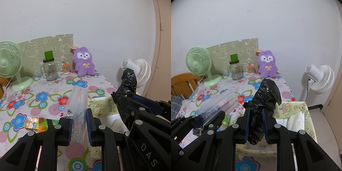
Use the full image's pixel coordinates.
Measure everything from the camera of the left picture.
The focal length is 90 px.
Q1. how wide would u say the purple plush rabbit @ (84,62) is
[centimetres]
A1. ~13.5 cm.

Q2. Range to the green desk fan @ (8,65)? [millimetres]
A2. ~334 mm.

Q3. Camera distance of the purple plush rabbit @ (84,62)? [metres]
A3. ~0.553 m.

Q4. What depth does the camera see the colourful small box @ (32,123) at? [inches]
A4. ~10.0 in.

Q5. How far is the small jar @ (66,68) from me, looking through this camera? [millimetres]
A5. ~587 mm.

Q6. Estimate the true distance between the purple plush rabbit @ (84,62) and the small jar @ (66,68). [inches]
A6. ~5.2 in.

